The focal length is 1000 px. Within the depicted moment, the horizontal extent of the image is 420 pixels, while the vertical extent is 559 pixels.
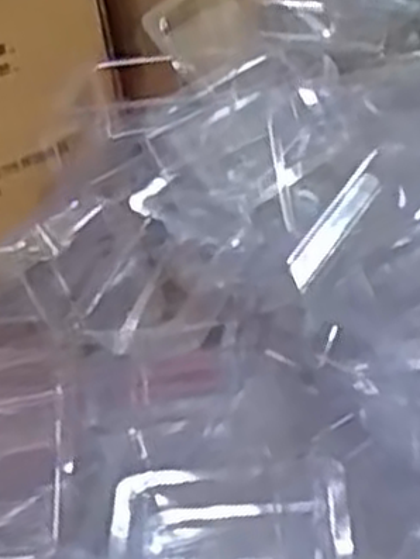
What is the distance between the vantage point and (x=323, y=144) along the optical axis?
0.47m

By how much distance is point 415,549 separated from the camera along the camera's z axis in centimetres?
43.8

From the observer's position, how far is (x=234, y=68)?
0.52 meters

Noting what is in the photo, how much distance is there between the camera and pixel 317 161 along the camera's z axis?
47.1 cm

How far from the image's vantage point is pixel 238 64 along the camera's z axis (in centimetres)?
52.4

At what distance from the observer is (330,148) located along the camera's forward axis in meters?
0.47
